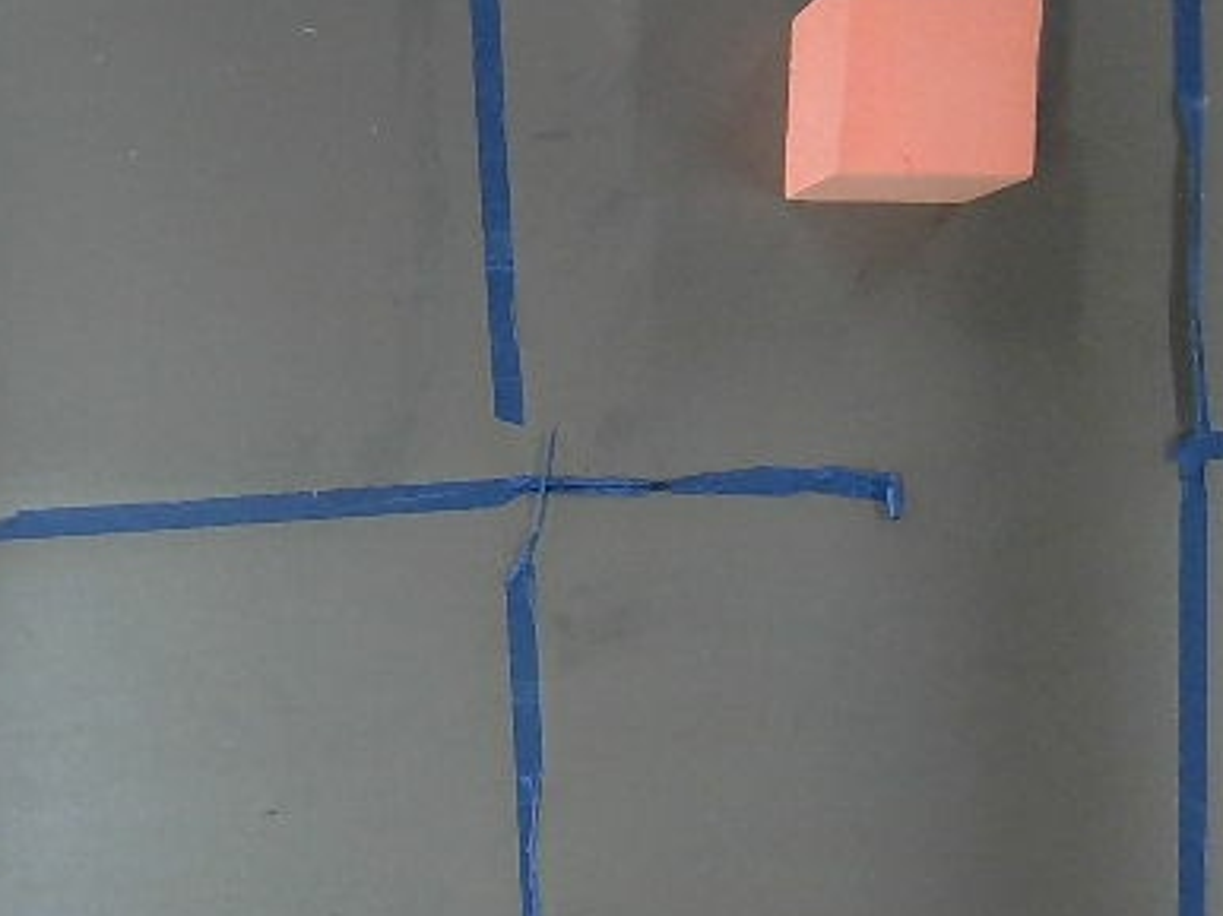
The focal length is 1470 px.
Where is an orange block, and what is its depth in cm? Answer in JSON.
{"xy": [920, 83], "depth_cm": 43.7}
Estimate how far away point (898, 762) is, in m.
0.525
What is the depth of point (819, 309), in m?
0.506
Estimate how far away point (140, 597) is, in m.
0.517
